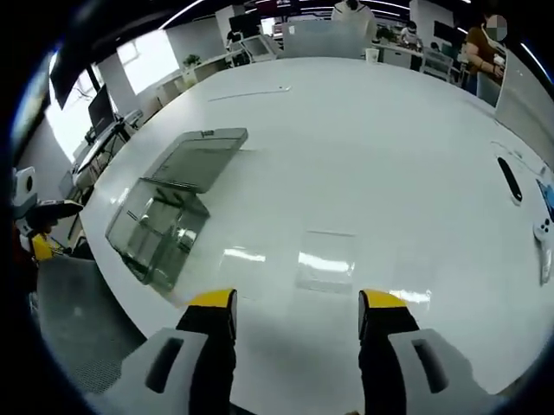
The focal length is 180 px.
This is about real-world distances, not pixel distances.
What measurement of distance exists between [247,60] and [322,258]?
419.5 cm

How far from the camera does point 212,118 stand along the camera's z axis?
15.26 inches

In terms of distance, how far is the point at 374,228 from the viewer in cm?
17.1

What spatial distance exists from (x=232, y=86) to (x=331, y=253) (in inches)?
26.89

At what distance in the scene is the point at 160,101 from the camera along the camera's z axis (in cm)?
304.7

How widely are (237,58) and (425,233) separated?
428.6 centimetres

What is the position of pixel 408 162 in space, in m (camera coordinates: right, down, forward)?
(0.166, -0.068, 0.215)

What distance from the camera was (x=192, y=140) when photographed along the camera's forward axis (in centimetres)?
27.9

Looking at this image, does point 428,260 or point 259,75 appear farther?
point 259,75

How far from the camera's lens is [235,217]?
204 millimetres

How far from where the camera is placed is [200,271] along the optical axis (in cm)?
17.1

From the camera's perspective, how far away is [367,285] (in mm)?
142

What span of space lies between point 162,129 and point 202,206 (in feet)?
1.63

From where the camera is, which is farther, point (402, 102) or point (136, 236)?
point (402, 102)

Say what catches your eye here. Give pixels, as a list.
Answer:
- clear divider (325, 259)

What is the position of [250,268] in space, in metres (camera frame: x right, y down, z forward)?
(-0.040, 0.057, 0.168)

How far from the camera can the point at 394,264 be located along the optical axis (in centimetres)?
14.7

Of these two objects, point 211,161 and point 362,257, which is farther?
point 211,161
